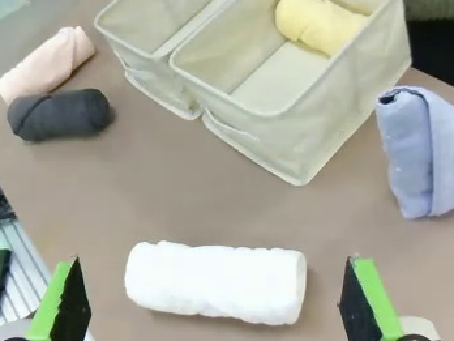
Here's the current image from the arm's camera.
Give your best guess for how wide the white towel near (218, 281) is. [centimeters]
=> 8.2 centimeters
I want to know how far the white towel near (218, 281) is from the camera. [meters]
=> 0.494 meters
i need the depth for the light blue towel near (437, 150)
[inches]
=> 17.2 inches
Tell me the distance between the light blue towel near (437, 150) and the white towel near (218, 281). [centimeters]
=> 26.7 centimeters
